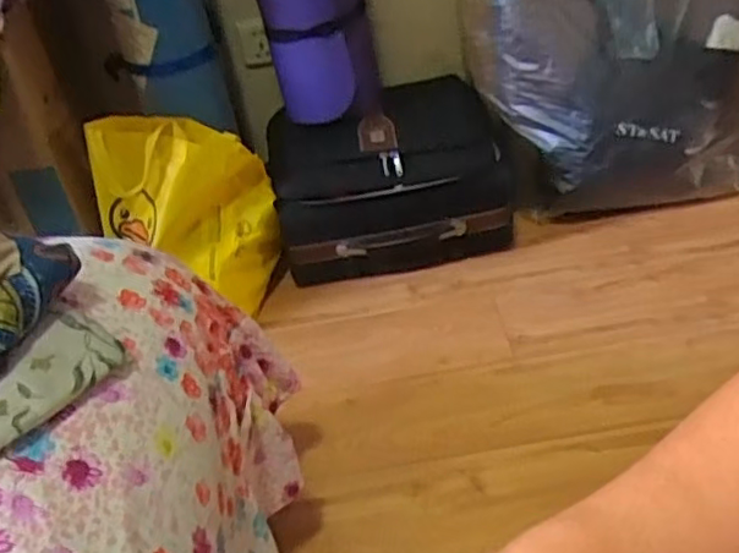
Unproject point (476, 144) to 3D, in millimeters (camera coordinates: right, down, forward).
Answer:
(201, -247, 1401)

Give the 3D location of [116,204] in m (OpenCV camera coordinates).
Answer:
(-0.444, -0.126, 1.310)

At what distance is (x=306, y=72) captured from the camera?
136.8cm

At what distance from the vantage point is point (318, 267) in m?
1.392

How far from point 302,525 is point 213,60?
32.59 inches

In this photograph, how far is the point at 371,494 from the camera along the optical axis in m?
1.044

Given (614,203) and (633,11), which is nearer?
(633,11)

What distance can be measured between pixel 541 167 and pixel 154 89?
2.422 feet

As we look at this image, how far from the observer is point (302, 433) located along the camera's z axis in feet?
3.701

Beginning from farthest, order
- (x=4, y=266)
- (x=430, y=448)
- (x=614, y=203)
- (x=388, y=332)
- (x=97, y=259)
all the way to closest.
1. (x=614, y=203)
2. (x=388, y=332)
3. (x=430, y=448)
4. (x=97, y=259)
5. (x=4, y=266)

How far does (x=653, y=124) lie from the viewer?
1.384m

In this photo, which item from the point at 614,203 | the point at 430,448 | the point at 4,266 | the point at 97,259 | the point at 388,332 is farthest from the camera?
the point at 614,203

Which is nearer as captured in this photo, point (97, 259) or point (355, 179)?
point (97, 259)

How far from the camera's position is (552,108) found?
1.432m

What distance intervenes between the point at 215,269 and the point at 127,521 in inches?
31.22

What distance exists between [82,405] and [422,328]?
80.2 cm

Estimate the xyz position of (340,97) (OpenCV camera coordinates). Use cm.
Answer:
(-5.3, -33.2, 138.2)

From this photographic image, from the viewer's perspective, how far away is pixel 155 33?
1282mm

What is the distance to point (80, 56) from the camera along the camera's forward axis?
1344mm

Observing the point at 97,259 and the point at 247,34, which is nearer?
the point at 97,259

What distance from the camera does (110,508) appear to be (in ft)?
1.769

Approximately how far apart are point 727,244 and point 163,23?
1084 millimetres

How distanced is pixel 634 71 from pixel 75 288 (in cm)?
110.3
